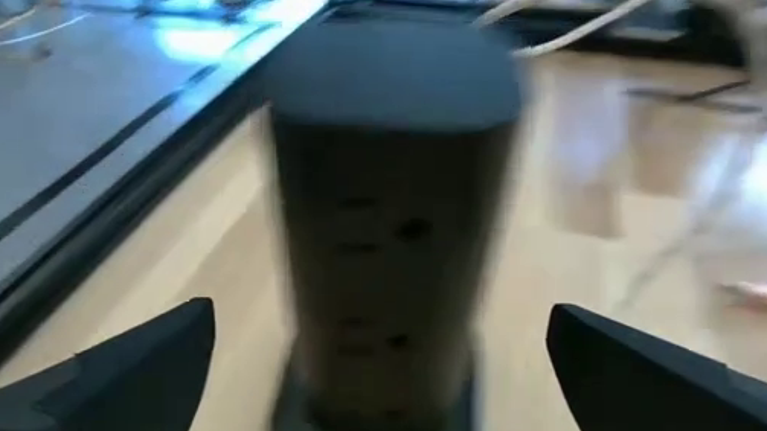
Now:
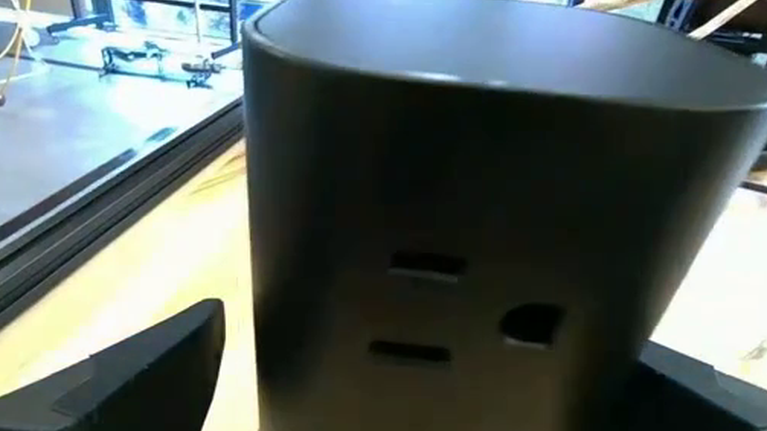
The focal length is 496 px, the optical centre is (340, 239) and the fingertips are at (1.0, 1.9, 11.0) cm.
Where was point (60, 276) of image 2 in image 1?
[144, 218]
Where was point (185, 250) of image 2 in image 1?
[240, 190]
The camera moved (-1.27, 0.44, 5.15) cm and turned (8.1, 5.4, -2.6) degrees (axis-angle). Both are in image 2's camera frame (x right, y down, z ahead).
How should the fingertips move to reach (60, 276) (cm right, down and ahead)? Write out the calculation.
In image 1: (144, 218)
Lens distortion: small
With the camera's turn undone = (144, 218) rotated by (-8.1, -5.4, 2.6) degrees = (87, 279)
Parallax in x = 87 - 60 = 27 px
Pixels from centre = 87 - 340 = -253 px
Depth = (focal length * move right - pixels from centre * move ahead) / parallax = (496 * (-1.27) - (-253) * 5.15) / 27 = (-629.92 - (-1302.95)) / 27 = 673.03 / 27 = 24.9 cm
Right of the camera = (x - centre x) * depth / focal length = (60 - 340) * 24.9 / 496 = -14.1 cm
Down from the camera = (y - centre y) * depth / focal length = (276 - 239) * 24.9 / 496 = 1.9 cm
Offset = (right, down, depth) - fingertips = (-14.1, 1.9, 24.9) - (1.0, 1.9, 11.0) = (-15.1, 0.0, 13.9) cm
If I closed now, would that point be between the fingertips? no
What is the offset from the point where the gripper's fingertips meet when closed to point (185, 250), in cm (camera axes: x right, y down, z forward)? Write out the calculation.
In image 1: (240, 190)
Lens distortion: small
With the camera's turn undone = (240, 190) rotated by (-8.1, -5.4, 2.6) degrees = (192, 254)
Parallax in x = 192 - 185 = 7 px, too small to triangulate
Estimated depth ≈ 28.0 cm
Right of the camera = (x - centre x) * depth / focal length = (185 - 340) * 28.0 / 496 = -8.8 cm
Down from the camera = (y - centre y) * depth / focal length = (250 - 239) * 28.0 / 496 = 0.6 cm
Offset = (right, down, depth) - fingertips = (-8.8, 0.6, 28.0) - (1.0, 1.9, 11.0) = (-9.8, -1.3, 17.0) cm
If I closed now, would that point be between the fingertips? no
